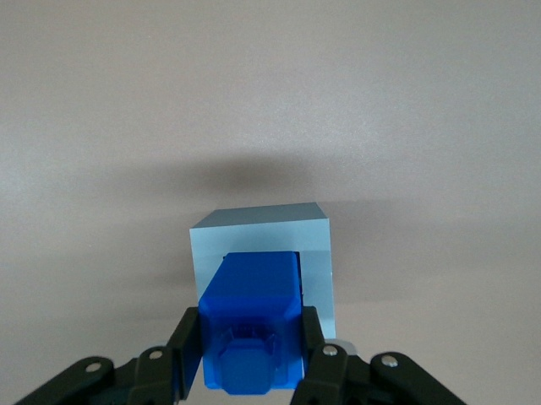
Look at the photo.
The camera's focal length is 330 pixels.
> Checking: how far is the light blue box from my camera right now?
about 21.3cm
